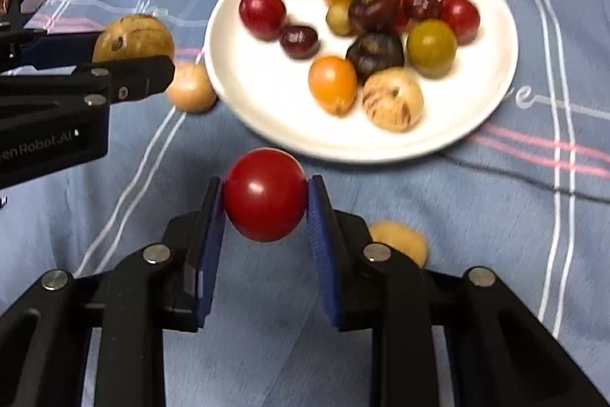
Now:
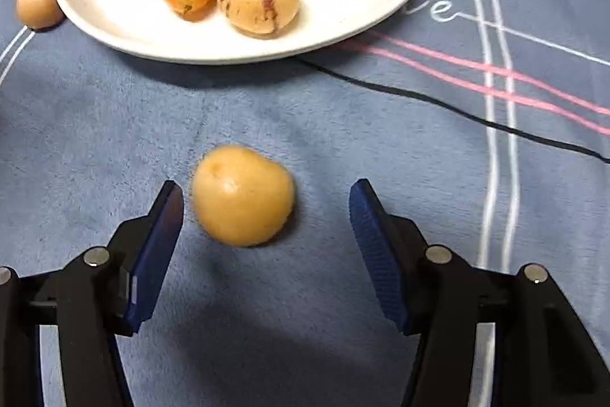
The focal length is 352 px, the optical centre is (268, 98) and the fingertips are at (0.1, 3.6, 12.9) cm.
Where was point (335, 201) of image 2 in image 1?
[450, 254]
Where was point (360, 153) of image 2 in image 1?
[467, 218]
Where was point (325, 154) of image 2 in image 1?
[443, 220]
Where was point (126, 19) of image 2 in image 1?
[279, 111]
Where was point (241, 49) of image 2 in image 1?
[384, 147]
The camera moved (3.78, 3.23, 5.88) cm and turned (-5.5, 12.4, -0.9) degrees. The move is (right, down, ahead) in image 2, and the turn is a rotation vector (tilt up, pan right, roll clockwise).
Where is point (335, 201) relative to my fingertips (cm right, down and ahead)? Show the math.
Same point in image 1: (450, 254)
Lens distortion: too large to triangulate
Depth by eye: about 14.0 cm
Right of the camera: about 2.8 cm
Down from the camera: about 4.3 cm
Offset = (right, down, depth) - fingertips = (2.8, 4.3, 14.0) - (0.1, 3.6, 12.9) = (2.7, 0.7, 1.1) cm
Between the fingers? maybe
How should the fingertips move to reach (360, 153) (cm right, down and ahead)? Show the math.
Same point in image 1: (467, 218)
Lens distortion: too large to triangulate
Depth by eye: about 15.0 cm
Right of the camera: about 4.1 cm
Down from the camera: about 2.5 cm
Offset = (right, down, depth) - fingertips = (4.1, 2.5, 15.0) - (0.1, 3.6, 12.9) = (4.0, -1.1, 2.1) cm
Between the fingers? no
